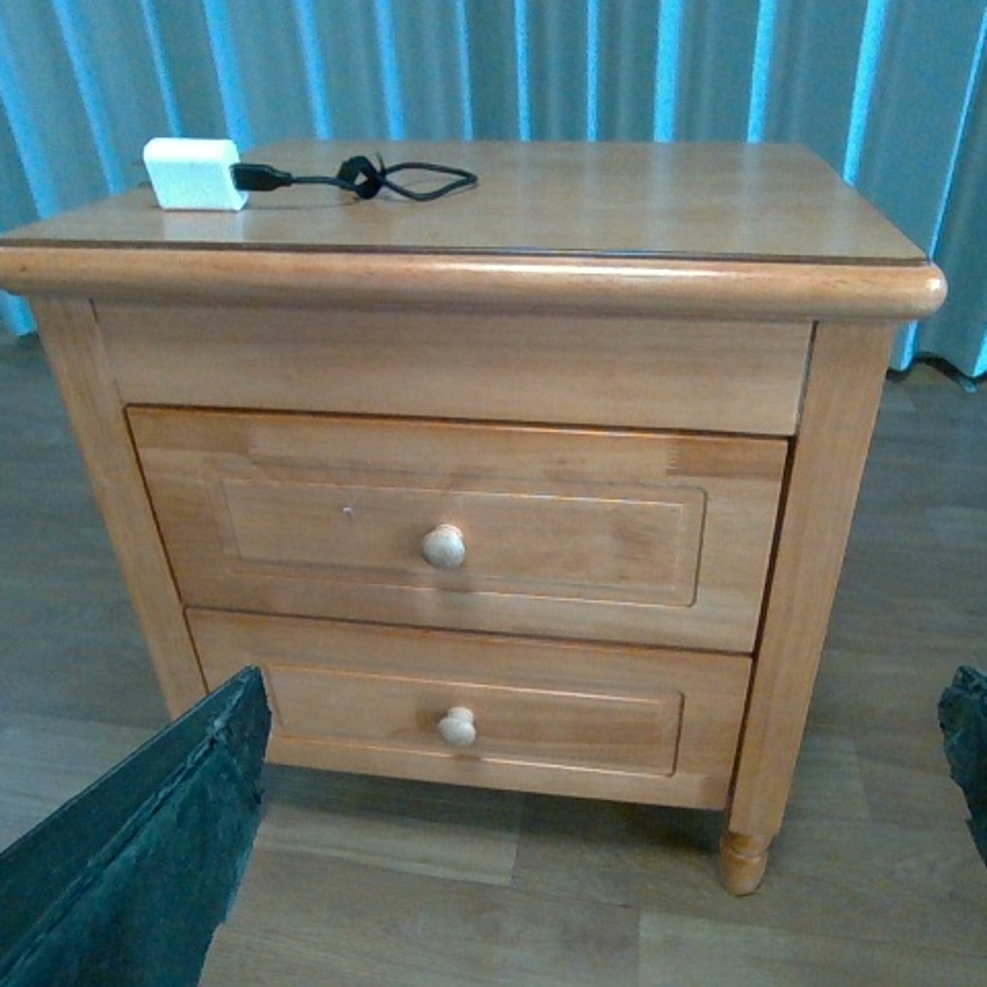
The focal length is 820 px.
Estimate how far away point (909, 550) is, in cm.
102.3
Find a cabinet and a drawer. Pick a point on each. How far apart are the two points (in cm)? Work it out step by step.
Cabinet: at (800, 517), depth ≈ 44.4 cm
Drawer: at (319, 525), depth ≈ 49.7 cm
Difference in the image plane ≈ 27.4 cm
Depth difference = 49.7 - 44.4 = 5.3 cm
Total distance = √(difference in the image plane² + depth difference²) = √(27.4² + 5.3²) = 27.9 cm
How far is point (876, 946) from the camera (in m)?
0.598
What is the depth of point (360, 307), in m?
0.416
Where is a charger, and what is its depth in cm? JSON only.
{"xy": [196, 173], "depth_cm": 46.0}
